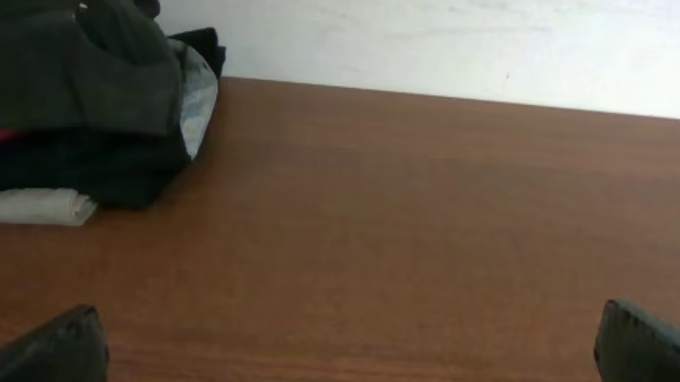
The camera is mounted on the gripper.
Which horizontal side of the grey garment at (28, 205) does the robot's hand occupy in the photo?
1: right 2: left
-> 1
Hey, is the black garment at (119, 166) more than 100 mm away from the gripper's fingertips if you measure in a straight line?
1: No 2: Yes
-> 2
